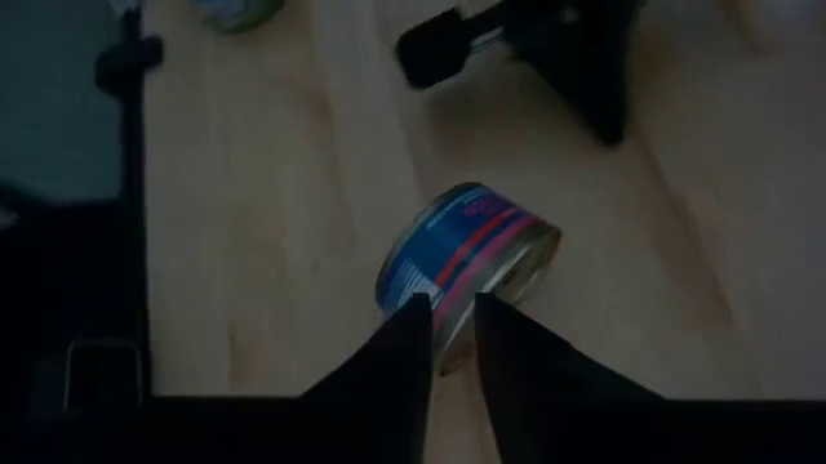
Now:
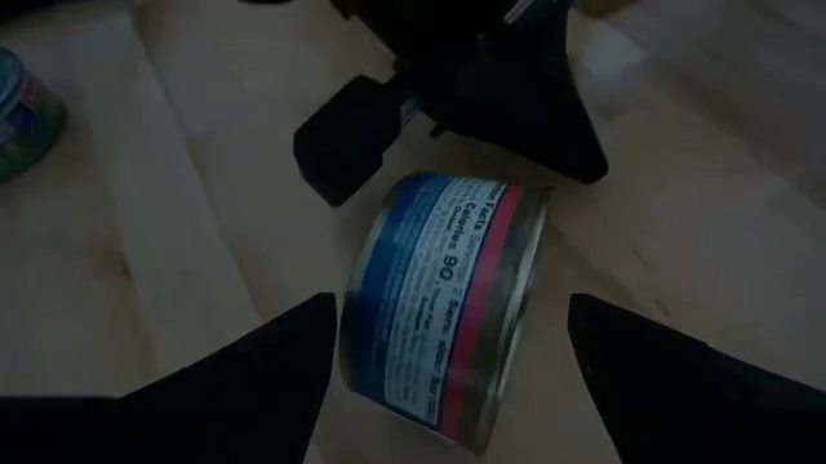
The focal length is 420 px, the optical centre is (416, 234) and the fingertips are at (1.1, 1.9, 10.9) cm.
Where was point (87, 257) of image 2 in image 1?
[301, 97]
